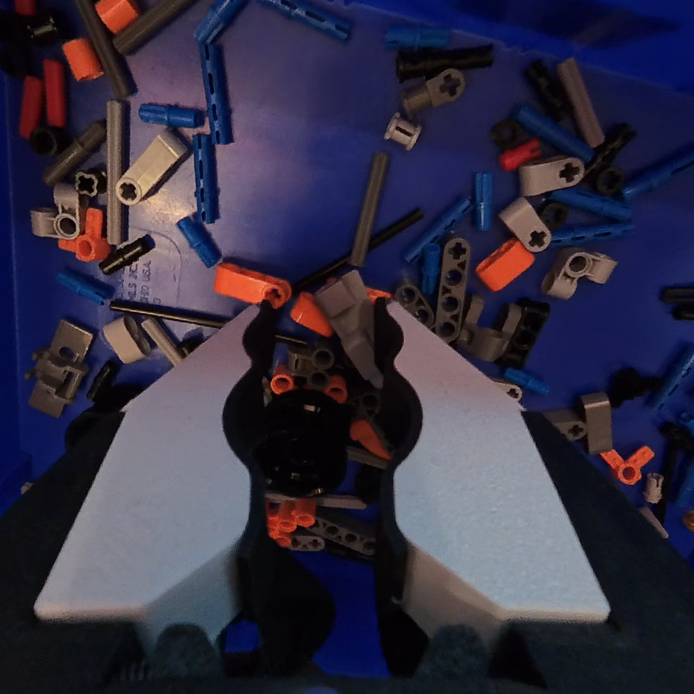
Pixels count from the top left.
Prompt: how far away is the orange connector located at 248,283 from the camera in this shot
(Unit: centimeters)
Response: 15.3 cm.

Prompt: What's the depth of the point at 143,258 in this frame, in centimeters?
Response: 15.8 cm.

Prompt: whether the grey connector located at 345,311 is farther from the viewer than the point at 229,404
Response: Yes.

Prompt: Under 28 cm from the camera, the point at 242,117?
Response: Yes.

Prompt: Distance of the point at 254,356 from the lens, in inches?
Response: 4.6 in.

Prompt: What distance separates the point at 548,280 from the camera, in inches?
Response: 6.2 in.

